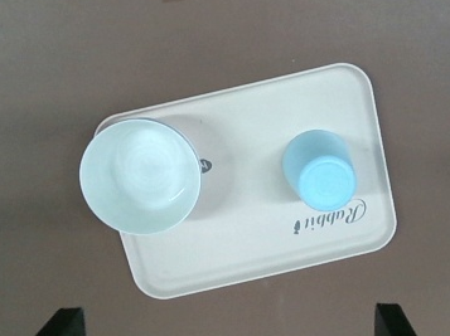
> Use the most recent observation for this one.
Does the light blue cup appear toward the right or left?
right
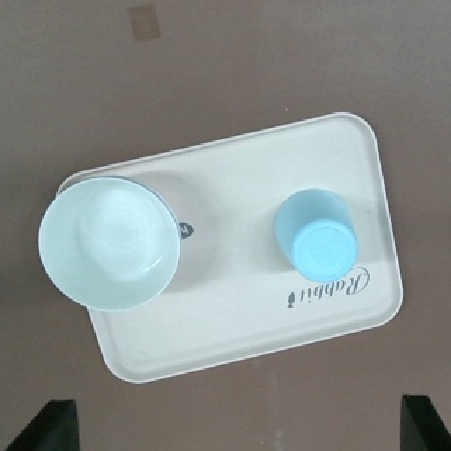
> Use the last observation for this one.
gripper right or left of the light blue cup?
left
